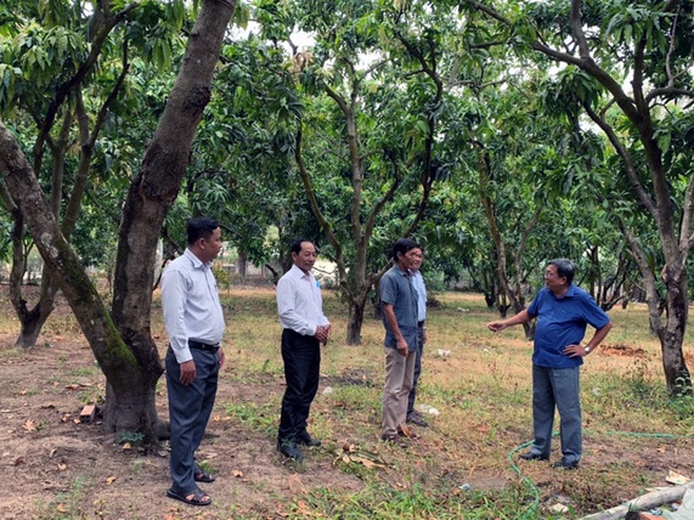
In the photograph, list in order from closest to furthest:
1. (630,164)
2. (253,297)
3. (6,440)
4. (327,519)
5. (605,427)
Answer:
(327,519), (6,440), (605,427), (630,164), (253,297)

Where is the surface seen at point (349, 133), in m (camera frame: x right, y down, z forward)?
(0.05, -2.47, 11.46)

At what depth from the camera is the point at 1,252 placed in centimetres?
1316

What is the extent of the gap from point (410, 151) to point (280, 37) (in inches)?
107

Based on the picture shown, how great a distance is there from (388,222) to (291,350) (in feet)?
31.4

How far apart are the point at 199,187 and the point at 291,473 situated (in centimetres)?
658

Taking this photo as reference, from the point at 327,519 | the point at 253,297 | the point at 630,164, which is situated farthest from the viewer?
the point at 253,297

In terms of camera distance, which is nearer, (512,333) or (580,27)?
(580,27)

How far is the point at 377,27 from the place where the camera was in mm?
8024

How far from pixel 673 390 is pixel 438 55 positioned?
554cm

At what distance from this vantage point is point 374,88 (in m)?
10.2

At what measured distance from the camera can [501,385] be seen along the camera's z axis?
821 cm

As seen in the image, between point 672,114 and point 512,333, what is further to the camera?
point 512,333

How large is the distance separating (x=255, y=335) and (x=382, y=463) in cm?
856

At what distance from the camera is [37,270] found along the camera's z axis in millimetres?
40223

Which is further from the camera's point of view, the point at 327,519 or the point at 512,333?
the point at 512,333

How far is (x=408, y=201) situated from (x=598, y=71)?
7.68 m

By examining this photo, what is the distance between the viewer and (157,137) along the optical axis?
427 centimetres

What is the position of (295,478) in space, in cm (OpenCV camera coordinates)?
(-37, 157, 424)

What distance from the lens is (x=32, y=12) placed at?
7.00 meters

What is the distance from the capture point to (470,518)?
375 centimetres

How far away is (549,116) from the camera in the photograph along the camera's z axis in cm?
702

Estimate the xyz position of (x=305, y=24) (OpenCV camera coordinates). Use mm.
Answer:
(-736, -4180, 10473)
